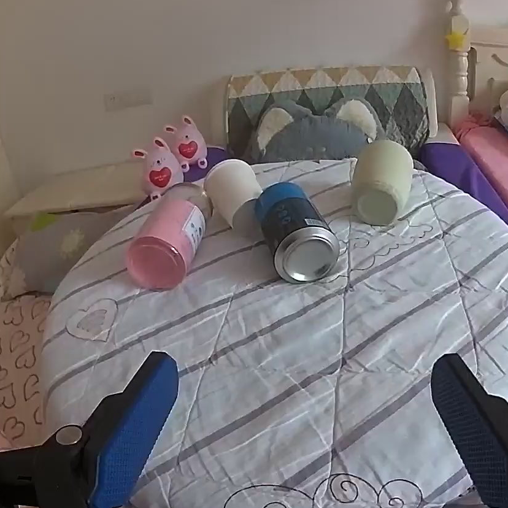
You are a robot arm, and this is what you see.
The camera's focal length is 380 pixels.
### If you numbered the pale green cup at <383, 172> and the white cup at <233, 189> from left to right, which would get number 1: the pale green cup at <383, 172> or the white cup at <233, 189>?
the white cup

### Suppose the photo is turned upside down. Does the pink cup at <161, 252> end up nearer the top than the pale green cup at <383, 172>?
yes

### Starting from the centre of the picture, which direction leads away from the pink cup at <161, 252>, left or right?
right

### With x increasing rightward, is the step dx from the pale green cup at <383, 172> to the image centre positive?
no

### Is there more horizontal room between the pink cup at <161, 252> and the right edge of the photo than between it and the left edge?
yes

